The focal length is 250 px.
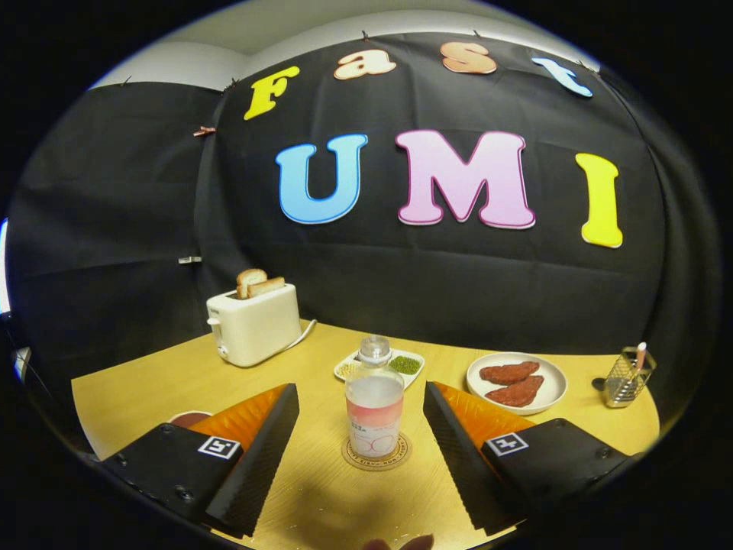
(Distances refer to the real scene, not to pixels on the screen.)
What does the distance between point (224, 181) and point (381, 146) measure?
0.69 metres

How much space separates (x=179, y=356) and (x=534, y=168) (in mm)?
1035

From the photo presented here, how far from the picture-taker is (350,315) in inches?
27.91

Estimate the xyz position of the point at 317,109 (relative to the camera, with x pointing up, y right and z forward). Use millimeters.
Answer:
(635, -162, 647)

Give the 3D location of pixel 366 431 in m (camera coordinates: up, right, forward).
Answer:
(-0.175, 0.001, 0.198)

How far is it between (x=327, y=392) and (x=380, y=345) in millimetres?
239

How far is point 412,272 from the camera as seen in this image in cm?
61.5

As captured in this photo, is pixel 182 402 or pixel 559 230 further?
pixel 559 230

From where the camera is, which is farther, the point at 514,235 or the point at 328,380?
the point at 514,235

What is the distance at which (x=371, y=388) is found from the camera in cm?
19.2

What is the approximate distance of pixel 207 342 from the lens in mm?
579

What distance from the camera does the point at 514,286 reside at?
20.54 inches

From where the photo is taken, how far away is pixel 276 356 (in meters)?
0.52

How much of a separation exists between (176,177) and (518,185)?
126.5 centimetres

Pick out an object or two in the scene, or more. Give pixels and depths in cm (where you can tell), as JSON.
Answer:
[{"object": "wire holder", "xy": [625, 376]}, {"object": "reddish cup", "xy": [188, 418]}, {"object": "white toaster", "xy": [253, 324], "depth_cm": 47.9}, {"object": "wooden table", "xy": [327, 496]}, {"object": "white plate", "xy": [517, 383], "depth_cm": 34.6}, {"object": "clear bottle", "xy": [375, 406]}]

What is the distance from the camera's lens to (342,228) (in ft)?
2.21

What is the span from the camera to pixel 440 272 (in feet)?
1.93

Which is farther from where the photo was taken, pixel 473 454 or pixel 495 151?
pixel 495 151
